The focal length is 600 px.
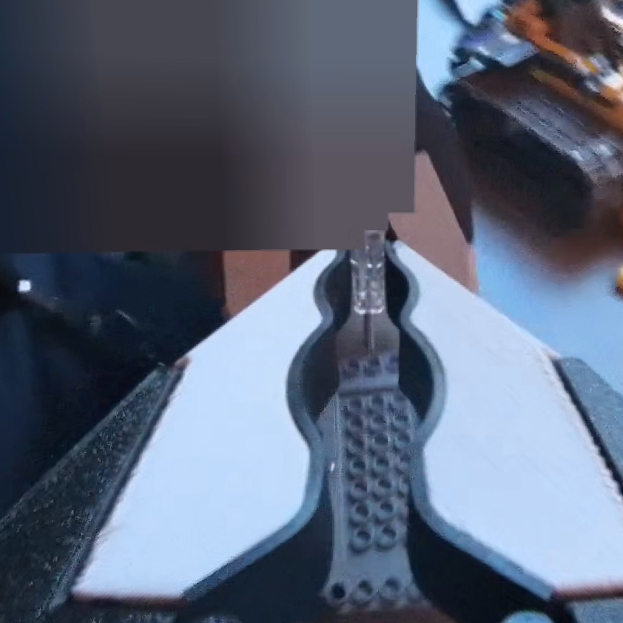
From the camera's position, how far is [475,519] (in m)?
0.07

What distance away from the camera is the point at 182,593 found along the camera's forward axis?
2.55 inches

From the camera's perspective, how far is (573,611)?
6.0 cm

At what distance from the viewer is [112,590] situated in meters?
0.07

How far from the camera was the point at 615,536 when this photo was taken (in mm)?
66

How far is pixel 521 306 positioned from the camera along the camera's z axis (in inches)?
11.15

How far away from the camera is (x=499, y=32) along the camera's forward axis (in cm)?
32.7

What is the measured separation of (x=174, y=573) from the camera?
6.7 centimetres

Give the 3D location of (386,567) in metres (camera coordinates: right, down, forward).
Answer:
(0.024, 0.079, 0.182)

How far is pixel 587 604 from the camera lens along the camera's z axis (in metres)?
0.06
